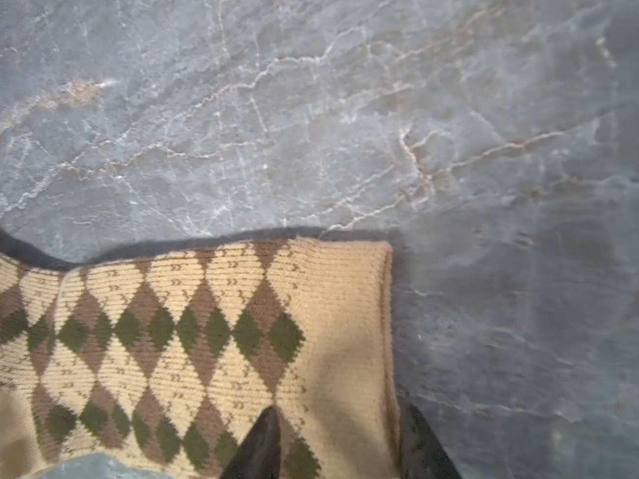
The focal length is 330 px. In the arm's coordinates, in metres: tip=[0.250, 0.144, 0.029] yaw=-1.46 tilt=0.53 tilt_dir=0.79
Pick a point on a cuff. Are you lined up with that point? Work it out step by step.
Cuff: pixel (347, 343)
Where the gripper would land: (348, 412)
Offset right in the image ≈ -0.001 m
Offset up in the image ≈ 0.020 m
Image right, in the arm's axes = (cos(yaw), sin(yaw)) = (cos(-1.46), sin(-1.46)) = (0.111, -0.994)
Image up, in the arm's axes = (-sin(yaw), cos(yaw)) = (0.994, 0.111)
Move = offset right × image right + offset up × image up = -0.001 × (0.111, -0.994) + 0.020 × (0.994, 0.111) = (0.020, 0.003) m
Target = tip + move = (0.250, 0.144) + (0.020, 0.003) = (0.270, 0.147) m
Length of the move = √(0.020² + 0.003²) = 0.02022 m
Lined up (within 0.02 m)? 0.02022 ≥ 0.02, so no
